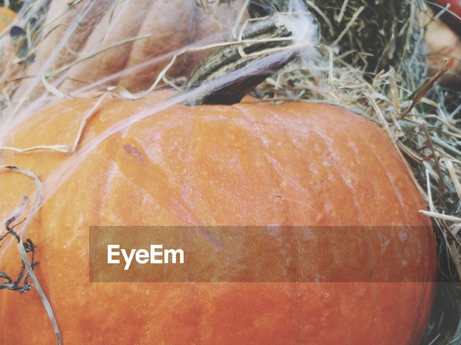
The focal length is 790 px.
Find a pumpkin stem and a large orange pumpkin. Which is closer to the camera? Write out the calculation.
Pumpkin stem: at (242, 64), depth ~ 60.6 cm
Large orange pumpkin: at (198, 336), depth ~ 52.5 cm
Depths: 52.5 < 60.6
Answer: large orange pumpkin
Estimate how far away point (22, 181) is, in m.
0.574
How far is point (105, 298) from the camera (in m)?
0.528
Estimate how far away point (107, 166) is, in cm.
55.3
